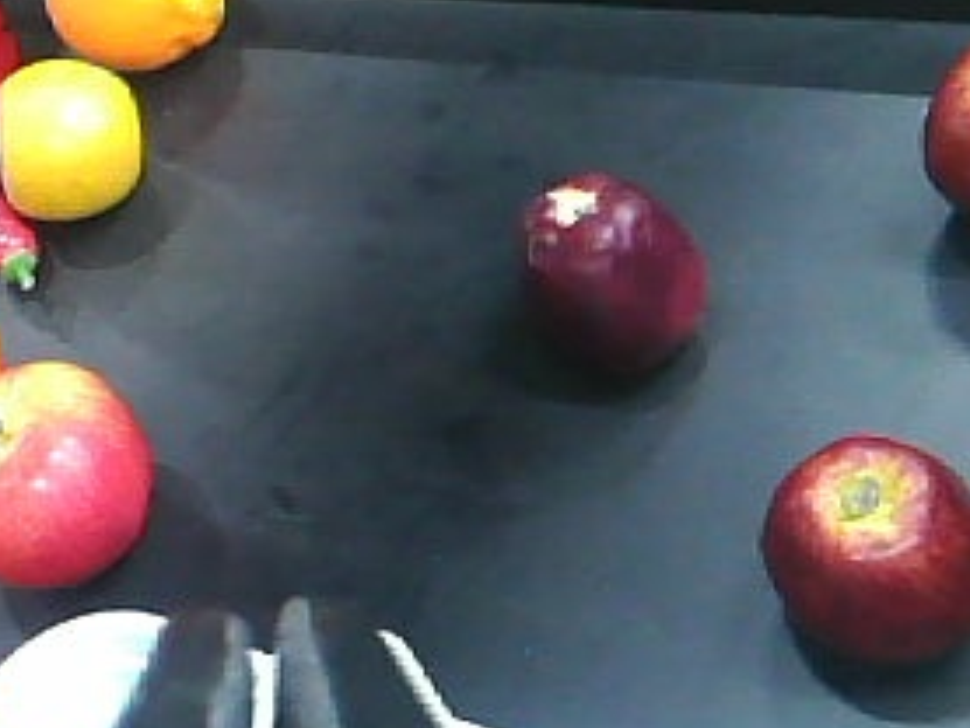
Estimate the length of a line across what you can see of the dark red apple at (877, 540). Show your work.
Physical size ~ 7.7 cm
Endpoints: (877, 435), (877, 663)
Size in pixels = 663 - 435 = 228 px
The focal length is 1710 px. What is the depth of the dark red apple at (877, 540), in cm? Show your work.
Depth = focal length * physical size / size in pixels = 1710 * 7.7 / 228 = 57.8 cm
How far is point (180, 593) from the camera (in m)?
0.740
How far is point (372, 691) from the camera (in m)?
0.101
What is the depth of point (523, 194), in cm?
81.7
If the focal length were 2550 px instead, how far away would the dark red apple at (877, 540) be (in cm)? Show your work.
Depth = focal length * physical size / size in pixels = 2550 * 7.7 / 228 = 86.1 cm
